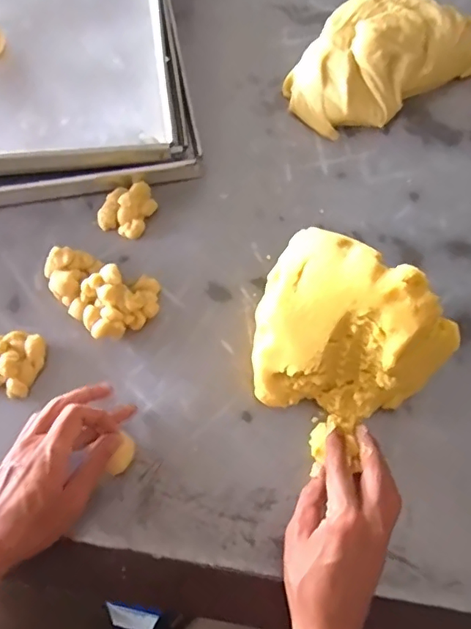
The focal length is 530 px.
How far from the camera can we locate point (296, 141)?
1.991ft

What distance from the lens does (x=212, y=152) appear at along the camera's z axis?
0.587 meters

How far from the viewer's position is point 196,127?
0.592 m

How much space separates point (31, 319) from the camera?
1.701 ft

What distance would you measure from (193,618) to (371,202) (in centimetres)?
49.2

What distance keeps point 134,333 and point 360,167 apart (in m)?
0.312

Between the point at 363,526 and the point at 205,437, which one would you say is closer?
the point at 363,526

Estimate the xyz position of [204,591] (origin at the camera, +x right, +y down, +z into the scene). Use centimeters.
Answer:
(-3.4, 30.6, 58.4)

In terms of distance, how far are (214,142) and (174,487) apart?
0.368 m

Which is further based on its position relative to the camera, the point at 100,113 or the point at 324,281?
the point at 100,113

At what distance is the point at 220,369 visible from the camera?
1.634ft

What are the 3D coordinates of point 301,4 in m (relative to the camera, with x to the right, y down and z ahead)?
(0.086, -0.401, 0.689)

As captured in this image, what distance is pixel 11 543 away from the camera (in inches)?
14.86

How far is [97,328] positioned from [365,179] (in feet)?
1.089

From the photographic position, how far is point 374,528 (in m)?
0.386

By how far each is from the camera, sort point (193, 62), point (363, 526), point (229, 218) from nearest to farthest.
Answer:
point (363, 526) → point (229, 218) → point (193, 62)

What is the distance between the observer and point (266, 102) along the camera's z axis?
628 mm

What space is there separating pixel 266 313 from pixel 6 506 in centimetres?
24.8

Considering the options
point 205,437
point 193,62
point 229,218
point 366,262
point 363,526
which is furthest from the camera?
point 193,62

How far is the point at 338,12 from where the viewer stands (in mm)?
653

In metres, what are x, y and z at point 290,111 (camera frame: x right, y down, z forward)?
(0.064, -0.237, 0.621)

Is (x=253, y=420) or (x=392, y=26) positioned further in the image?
(x=392, y=26)

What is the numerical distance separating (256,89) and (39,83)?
0.805 ft
